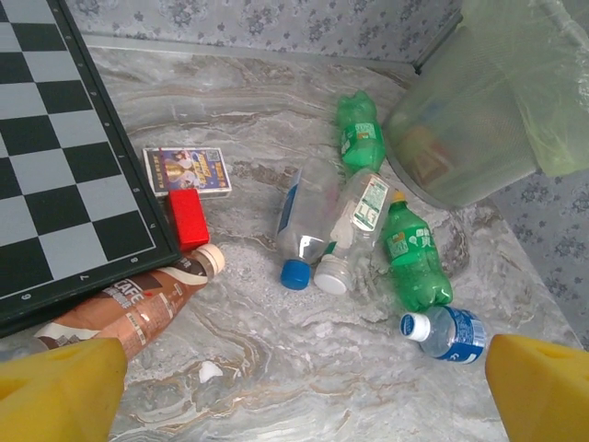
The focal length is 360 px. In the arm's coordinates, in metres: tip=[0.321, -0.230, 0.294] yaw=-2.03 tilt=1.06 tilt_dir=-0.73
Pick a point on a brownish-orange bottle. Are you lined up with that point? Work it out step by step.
Brownish-orange bottle: at (138, 308)
Where the gripper would land if it went straight down: (165, 416)
Error right in the picture ≈ -0.040 m
Error up in the picture ≈ 0.070 m
Picture right, in the arm's axes = (cos(yaw), sin(yaw)) = (cos(-2.03), sin(-2.03)) = (-0.443, -0.896)
Picture up, in the arm's axes = (-sin(yaw), cos(yaw)) = (0.896, -0.443)
Move = error right · picture right + error up · picture up = -0.040 · (-0.443, -0.896) + 0.070 · (0.896, -0.443) = (0.080, 0.005) m
Target = tip + move = (0.321, -0.230) + (0.080, 0.005) = (0.401, -0.225) m
Length of the move = √(0.080² + 0.005²) = 0.080 m
Lined up (within 0.02 m)? 0.080 ≥ 0.02, so no
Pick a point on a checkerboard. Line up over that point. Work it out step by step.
Checkerboard: at (64, 147)
Where the gripper would land if it went straight down: (165, 416)
Error right in the picture ≈ -0.137 m
Error up in the picture ≈ 0.211 m
Picture right, in the arm's axes = (cos(yaw), sin(yaw)) = (cos(-2.03), sin(-2.03)) = (-0.443, -0.896)
Picture up, in the arm's axes = (-sin(yaw), cos(yaw)) = (0.896, -0.443)
Move = error right · picture right + error up · picture up = -0.137 · (-0.443, -0.896) + 0.211 · (0.896, -0.443) = (0.250, 0.029) m
Target = tip + move = (0.321, -0.230) + (0.250, 0.029) = (0.571, -0.201) m
Length of the move = √(0.250² + 0.029²) = 0.252 m
Lined up to begin with (within 0.02 m)? 0.252 ≥ 0.02, so no
